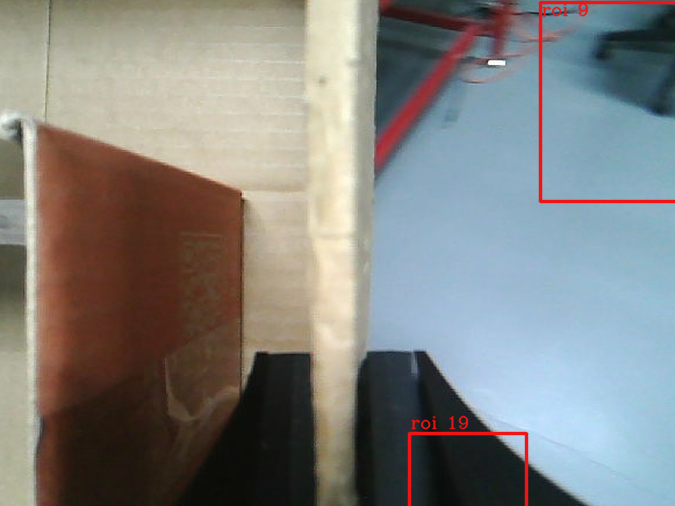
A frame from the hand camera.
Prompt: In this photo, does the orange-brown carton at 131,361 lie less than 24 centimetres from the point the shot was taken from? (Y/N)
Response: Y.

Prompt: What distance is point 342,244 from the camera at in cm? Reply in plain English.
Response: Somewhere near 9.7 centimetres.

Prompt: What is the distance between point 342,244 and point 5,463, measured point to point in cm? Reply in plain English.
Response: I'd say 26.6 centimetres.

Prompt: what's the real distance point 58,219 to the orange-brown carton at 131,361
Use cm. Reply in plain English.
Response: I get 4.5 centimetres.

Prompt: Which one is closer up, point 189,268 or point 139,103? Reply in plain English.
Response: Point 189,268 is nearer the lens.

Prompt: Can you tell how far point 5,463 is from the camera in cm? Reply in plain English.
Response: About 28.1 centimetres from the camera.

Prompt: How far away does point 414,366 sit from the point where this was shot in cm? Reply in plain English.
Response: 11.1 centimetres, roughly.

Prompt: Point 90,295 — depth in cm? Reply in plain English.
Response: Its depth is about 12.9 centimetres.

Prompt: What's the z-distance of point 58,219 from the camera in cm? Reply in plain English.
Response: Maybe 12.1 centimetres.

